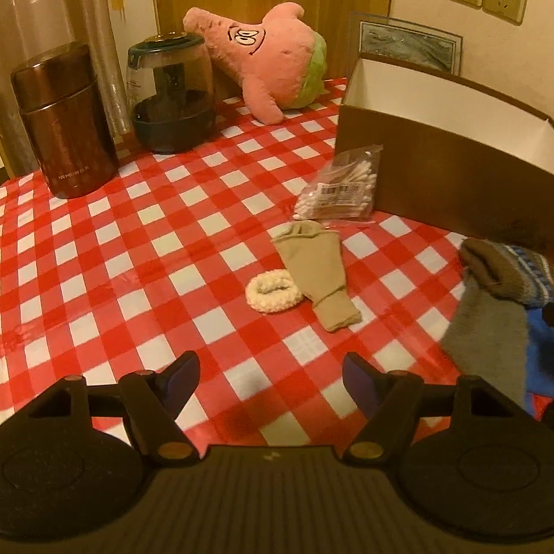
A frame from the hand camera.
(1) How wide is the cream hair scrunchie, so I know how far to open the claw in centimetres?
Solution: 4.4 centimetres.
